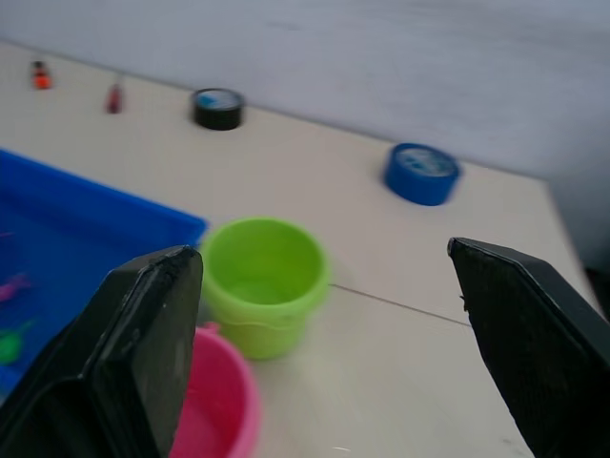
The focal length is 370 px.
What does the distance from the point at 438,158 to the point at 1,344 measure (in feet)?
1.88

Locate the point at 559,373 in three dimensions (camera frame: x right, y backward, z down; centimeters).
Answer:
(4.3, -6.1, 2.5)

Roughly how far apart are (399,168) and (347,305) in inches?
9.96

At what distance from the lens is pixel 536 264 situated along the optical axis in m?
0.07

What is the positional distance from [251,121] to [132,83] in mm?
248

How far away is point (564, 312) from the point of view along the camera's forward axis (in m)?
0.06

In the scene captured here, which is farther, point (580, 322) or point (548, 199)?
point (548, 199)

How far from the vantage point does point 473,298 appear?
0.293ft

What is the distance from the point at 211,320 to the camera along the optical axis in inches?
12.72

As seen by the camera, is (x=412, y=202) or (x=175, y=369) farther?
(x=412, y=202)

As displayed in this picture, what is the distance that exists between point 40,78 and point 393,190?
0.62 meters

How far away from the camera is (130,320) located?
0.200 ft

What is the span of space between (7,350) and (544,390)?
34.9 cm

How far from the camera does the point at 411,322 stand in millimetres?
390

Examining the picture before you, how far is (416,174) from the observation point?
53.7 centimetres

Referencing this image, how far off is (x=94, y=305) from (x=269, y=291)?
1.012ft

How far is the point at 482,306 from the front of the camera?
0.09 meters

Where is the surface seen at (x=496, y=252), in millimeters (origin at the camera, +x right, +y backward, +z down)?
(41, -80, 6)

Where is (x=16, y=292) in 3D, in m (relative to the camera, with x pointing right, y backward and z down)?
(-0.261, -0.332, 0.060)

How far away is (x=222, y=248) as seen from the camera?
0.33 metres

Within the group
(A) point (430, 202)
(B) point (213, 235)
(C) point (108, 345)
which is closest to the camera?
(C) point (108, 345)

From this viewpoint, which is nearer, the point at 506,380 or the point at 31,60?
the point at 506,380

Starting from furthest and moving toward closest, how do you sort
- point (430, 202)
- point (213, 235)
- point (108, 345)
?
1. point (430, 202)
2. point (213, 235)
3. point (108, 345)
